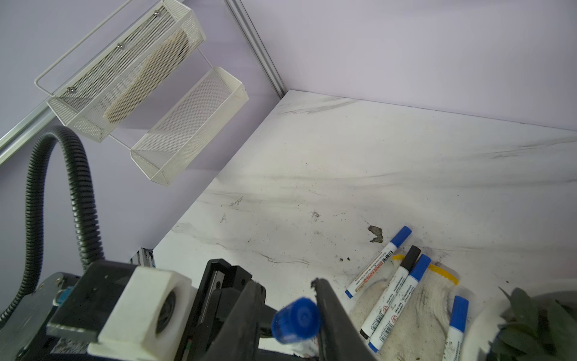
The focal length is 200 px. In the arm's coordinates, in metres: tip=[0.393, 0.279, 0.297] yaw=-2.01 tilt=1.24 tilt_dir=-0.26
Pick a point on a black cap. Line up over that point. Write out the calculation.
Black cap: pixel (411, 254)
Going straight down, the gripper lands at: (373, 340)
Gap right in the picture ≈ 0.080 m
Gap up in the picture ≈ 0.087 m
Picture right, in the arm's axes = (cos(yaw), sin(yaw)) = (cos(-2.01), sin(-2.01)) = (-0.425, -0.905)
Picture up, in the arm's axes = (-sin(yaw), cos(yaw)) = (0.905, -0.425)
Move = gap right × picture right + gap up × picture up = 0.080 × (-0.425, -0.905) + 0.087 × (0.905, -0.425) = (0.045, -0.109) m
New position = tip + move = (0.393, 0.279) + (0.045, -0.109) = (0.438, 0.170) m
Distance to move = √(0.045² + (-0.109)²) = 0.118 m
Already lined up (within 0.02 m)? 0.118 ≥ 0.02, so no
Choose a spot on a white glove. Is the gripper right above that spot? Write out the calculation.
White glove: pixel (415, 315)
Going straight down, the gripper lands at: (373, 340)
Gap right in the picture ≈ 0.058 m
Gap up in the picture ≈ 0.022 m
Picture right, in the arm's axes = (cos(yaw), sin(yaw)) = (cos(-2.01), sin(-2.01)) = (-0.425, -0.905)
Picture up, in the arm's axes = (-sin(yaw), cos(yaw)) = (0.905, -0.425)
Move = gap right × picture right + gap up × picture up = 0.058 × (-0.425, -0.905) + 0.022 × (0.905, -0.425) = (-0.005, -0.062) m
New position = tip + move = (0.393, 0.279) + (-0.005, -0.062) = (0.388, 0.217) m
Distance to move = √((-0.005)² + (-0.062)²) = 0.062 m
Lined up (within 0.02 m)? 0.062 ≥ 0.02, so no
